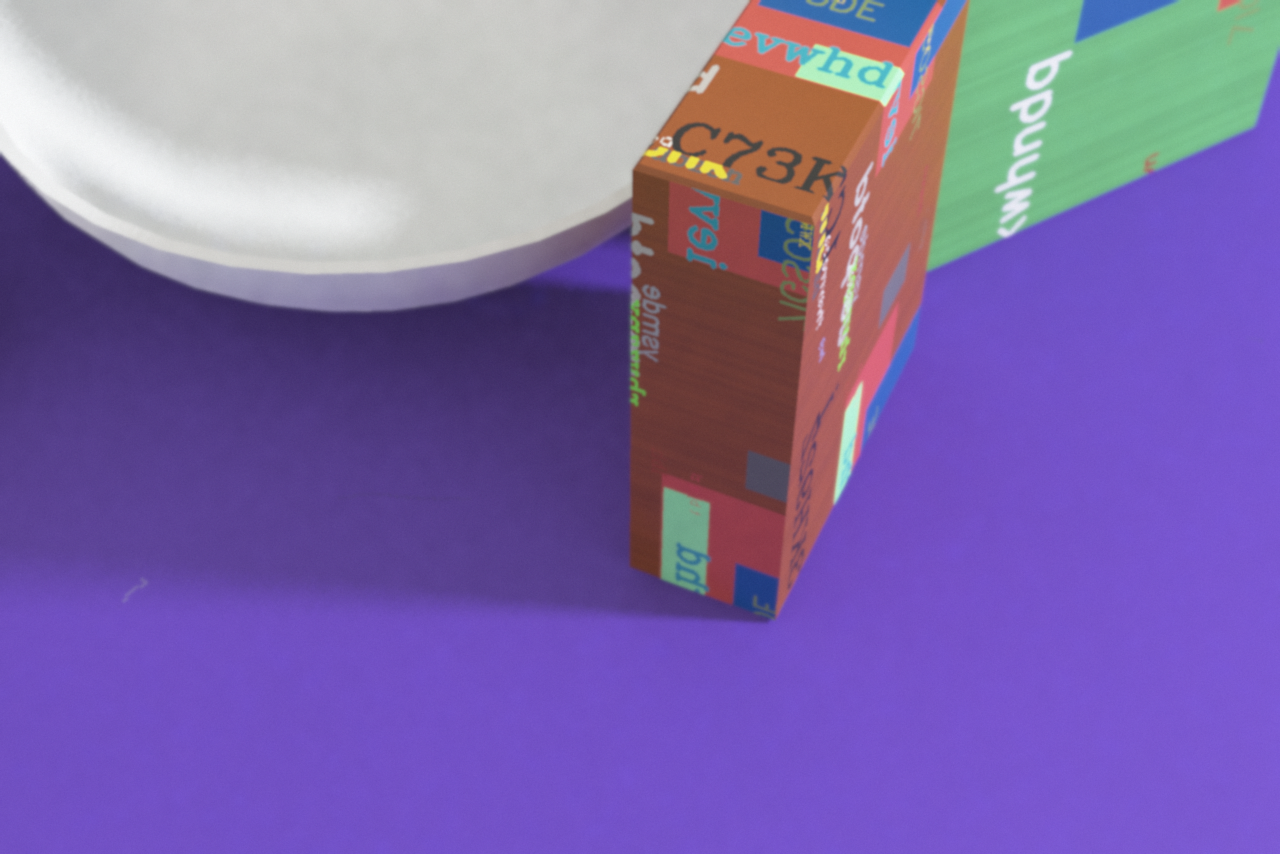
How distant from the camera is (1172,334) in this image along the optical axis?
397 millimetres

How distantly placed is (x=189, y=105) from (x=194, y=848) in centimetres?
18.0

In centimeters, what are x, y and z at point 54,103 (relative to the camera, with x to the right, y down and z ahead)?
(-12.0, -6.6, 40.8)

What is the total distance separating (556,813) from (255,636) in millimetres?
64

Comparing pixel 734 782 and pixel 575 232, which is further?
pixel 575 232

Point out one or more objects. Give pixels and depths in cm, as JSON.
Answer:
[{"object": "box", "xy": [779, 280], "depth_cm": 28.9}]

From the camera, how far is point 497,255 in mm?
353

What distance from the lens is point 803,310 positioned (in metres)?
0.292

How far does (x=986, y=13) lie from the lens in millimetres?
362

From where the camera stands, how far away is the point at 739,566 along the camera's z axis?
0.342 meters

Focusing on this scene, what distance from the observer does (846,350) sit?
33.0cm

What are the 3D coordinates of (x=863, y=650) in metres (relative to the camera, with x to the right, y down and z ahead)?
(0.039, 0.039, 0.346)

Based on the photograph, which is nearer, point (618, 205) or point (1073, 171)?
point (618, 205)

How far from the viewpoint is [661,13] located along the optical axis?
0.433 m

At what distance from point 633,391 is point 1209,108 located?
0.171m

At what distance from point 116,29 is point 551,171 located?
0.100m

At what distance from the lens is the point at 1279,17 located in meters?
0.415

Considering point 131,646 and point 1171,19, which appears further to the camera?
point 1171,19
